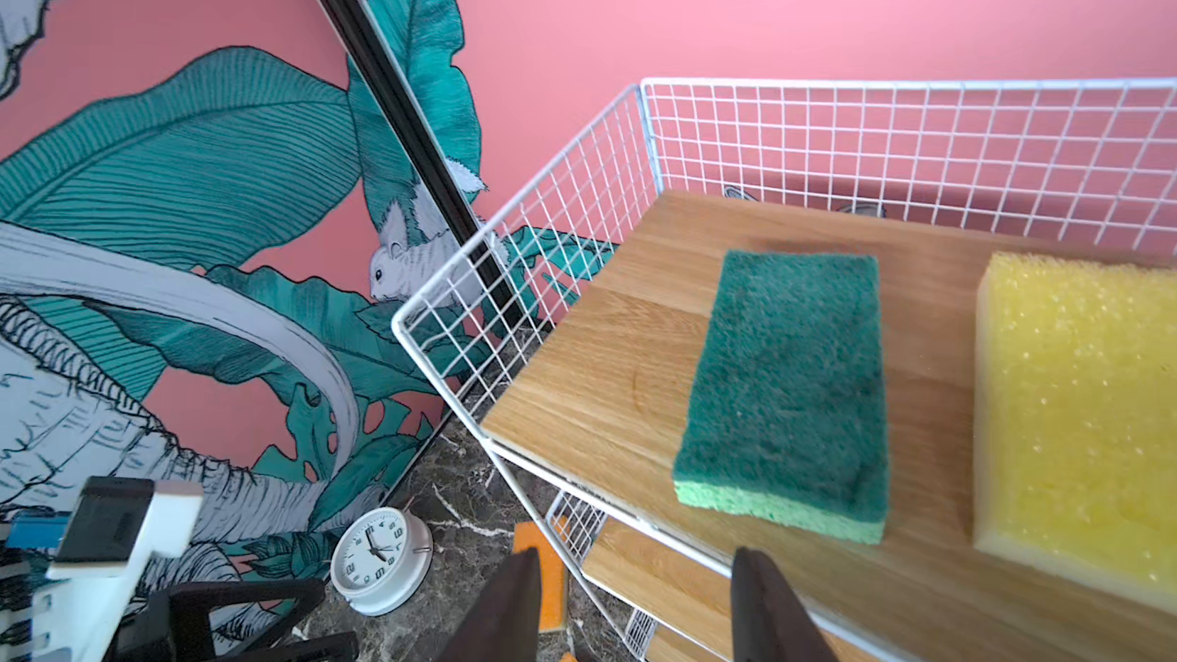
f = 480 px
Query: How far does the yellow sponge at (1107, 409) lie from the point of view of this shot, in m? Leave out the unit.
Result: 0.148
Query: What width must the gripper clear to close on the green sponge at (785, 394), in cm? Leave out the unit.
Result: 6.9
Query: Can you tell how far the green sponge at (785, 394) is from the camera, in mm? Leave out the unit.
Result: 179
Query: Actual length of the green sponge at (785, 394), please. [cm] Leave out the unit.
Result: 11.3
